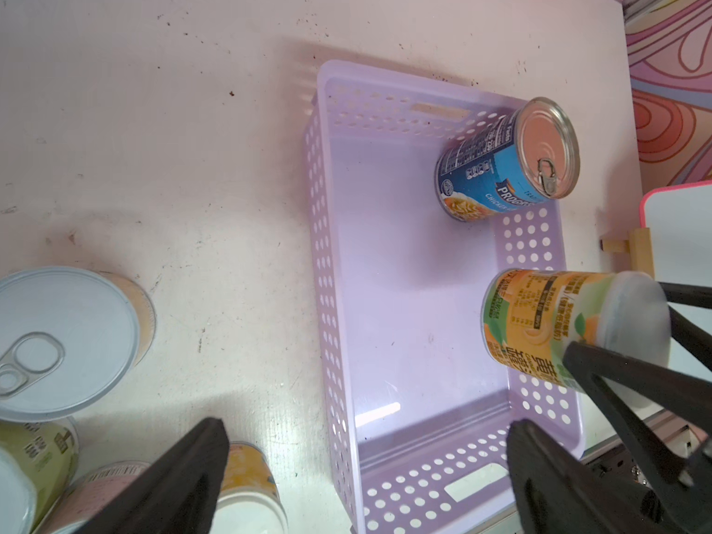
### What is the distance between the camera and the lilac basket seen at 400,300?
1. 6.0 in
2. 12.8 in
2

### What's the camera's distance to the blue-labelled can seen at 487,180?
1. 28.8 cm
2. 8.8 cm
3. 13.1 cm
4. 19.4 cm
1

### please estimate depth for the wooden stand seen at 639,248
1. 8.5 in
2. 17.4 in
2

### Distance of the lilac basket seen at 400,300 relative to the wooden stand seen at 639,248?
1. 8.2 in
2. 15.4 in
2

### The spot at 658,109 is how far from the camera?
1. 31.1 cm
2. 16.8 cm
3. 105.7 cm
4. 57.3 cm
4

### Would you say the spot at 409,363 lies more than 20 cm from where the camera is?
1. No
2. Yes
2

